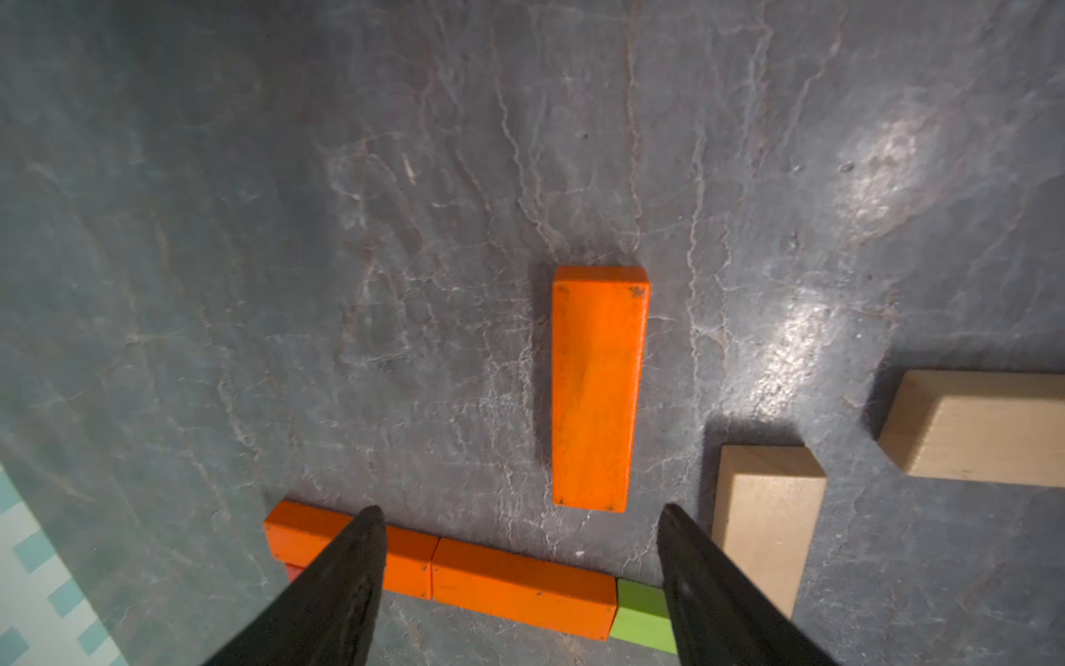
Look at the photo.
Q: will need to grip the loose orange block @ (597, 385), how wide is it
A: Approx. 29 millimeters
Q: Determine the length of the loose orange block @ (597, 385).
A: Approx. 91 millimeters
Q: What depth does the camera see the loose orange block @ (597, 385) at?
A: Approx. 127 millimeters
